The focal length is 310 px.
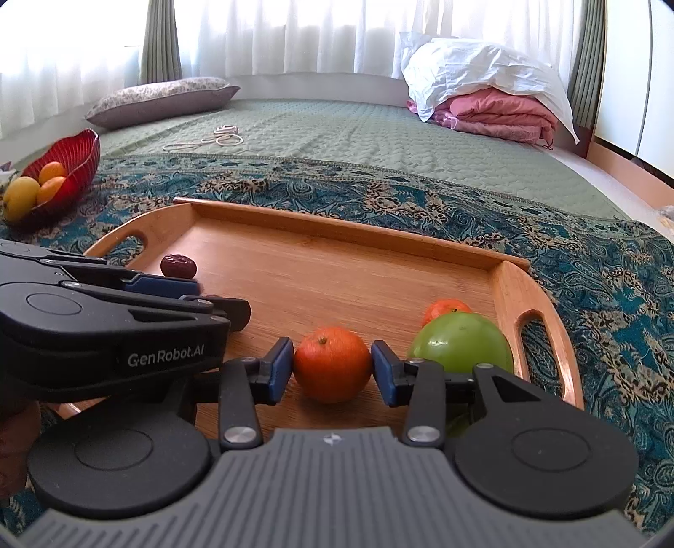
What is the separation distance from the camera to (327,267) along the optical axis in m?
0.26

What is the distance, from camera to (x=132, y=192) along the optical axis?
0.39 m

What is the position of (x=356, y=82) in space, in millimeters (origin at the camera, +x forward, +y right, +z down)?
(1350, 116, -912)

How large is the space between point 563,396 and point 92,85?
5.679 feet

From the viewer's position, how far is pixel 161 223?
0.912 feet

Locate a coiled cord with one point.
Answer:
(219,136)

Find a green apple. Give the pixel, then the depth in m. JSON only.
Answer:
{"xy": [461, 345], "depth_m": 0.133}

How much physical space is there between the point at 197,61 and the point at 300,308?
1769 mm

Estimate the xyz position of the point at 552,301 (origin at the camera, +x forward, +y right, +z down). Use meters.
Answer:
(0.246, 0.210, 0.031)

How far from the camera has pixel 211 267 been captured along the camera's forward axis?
253 millimetres

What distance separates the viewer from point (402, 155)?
2.010 feet

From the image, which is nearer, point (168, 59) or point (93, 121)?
point (93, 121)

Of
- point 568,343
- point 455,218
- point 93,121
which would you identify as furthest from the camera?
point 93,121

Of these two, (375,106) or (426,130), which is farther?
(375,106)

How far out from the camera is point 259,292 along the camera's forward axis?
232mm

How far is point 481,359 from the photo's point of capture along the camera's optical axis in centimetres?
12.6

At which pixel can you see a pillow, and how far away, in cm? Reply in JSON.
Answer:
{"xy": [164, 98], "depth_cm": 100.3}

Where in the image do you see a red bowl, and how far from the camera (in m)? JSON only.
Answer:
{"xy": [80, 155], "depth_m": 0.403}

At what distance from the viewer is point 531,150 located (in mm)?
918

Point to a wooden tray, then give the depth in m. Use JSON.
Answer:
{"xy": [510, 286], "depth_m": 0.234}

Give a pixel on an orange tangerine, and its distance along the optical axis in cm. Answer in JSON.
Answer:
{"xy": [332, 364], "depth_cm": 12.5}

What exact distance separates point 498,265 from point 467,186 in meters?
0.27

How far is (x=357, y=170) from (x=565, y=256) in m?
0.34
